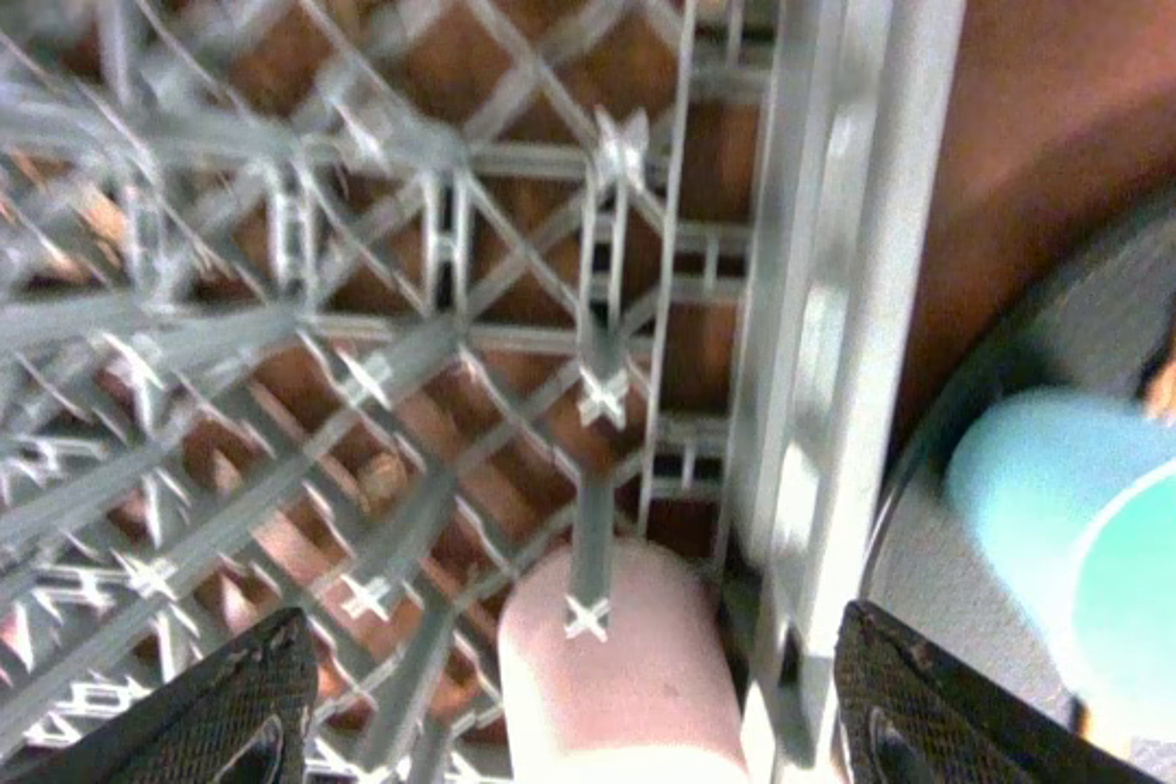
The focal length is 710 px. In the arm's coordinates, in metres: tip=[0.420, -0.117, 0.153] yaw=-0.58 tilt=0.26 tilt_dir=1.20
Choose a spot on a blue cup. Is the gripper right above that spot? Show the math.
Blue cup: pixel (1113, 504)
Spot straight below the gripper: (601, 408)
Error right in the picture ≈ 0.120 m
Error up in the picture ≈ -0.004 m
Picture right, in the arm's axes = (cos(yaw), sin(yaw)) = (cos(-0.58), sin(-0.58)) = (0.836, -0.548)
Picture up, in the arm's axes = (-sin(yaw), cos(yaw)) = (0.548, 0.836)
Move = error right · picture right + error up · picture up = 0.120 · (0.836, -0.548) + (-0.004) · (0.548, 0.836) = (0.098, -0.069) m
Target = tip + move = (0.420, -0.117) + (0.098, -0.069) = (0.518, -0.186) m
Length of the move = √(0.098² + (-0.069)²) = 0.120 m
Lined up (within 0.02 m)? 0.120 ≥ 0.02, so no
